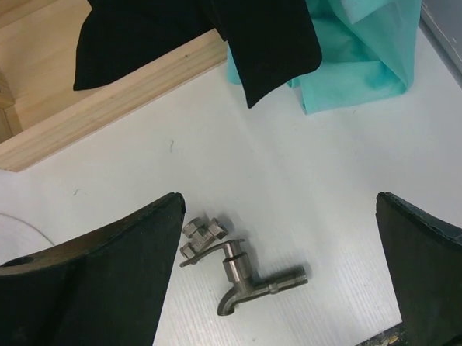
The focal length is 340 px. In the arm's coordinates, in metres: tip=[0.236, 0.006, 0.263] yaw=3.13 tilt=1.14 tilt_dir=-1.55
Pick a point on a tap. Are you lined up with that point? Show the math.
Tap: pixel (248, 289)
Going straight down, the gripper lands at: (299, 228)
Offset right in the picture: about -0.057 m
Offset up in the picture: about -0.067 m
Picture right, in the arm's axes = (cos(yaw), sin(yaw)) = (cos(3.13), sin(3.13)) = (-1.000, 0.012)
Picture up, in the arm's axes = (-sin(yaw), cos(yaw)) = (-0.012, -1.000)
Move = offset right * picture right + offset up * picture up = -0.057 * (-1.000, 0.012) + (-0.067) * (-0.012, -1.000) = (0.058, 0.066) m
New position = tip + move = (0.236, 0.006) + (0.058, 0.066) = (0.294, 0.072) m
Distance to move = sqrt(0.058^2 + 0.066^2) = 0.088 m
Lined up (within 0.02 m)? 0.088 >= 0.02, so no
